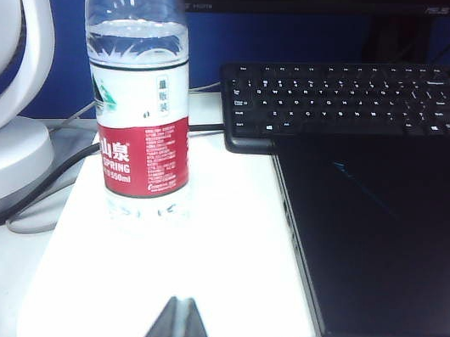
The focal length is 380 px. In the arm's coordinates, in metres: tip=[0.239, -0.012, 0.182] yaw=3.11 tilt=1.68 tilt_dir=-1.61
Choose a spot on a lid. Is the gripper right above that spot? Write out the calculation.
Lid: pixel (390, 232)
Going straight down, the gripper lands: below the image
Gap right in the image ≈ 0.122 m
Gap up in the image ≈ 0.143 m
Image right, in the arm's axes = (cos(yaw), sin(yaw)) = (cos(3.11), sin(3.11)) = (-1.000, 0.032)
Image up, in the arm's axes = (-sin(yaw), cos(yaw)) = (-0.032, -1.000)
Move = gap right * image right + gap up * image up = 0.122 * (-1.000, 0.032) + 0.143 * (-0.032, -1.000) = (-0.127, -0.139) m
New position = tip + move = (0.239, -0.012) + (-0.127, -0.139) = (0.112, -0.151) m
Distance to move = sqrt((-0.127)^2 + (-0.139)^2) = 0.188 m
Lined up (within 0.02 m)? 0.188 >= 0.02, so no
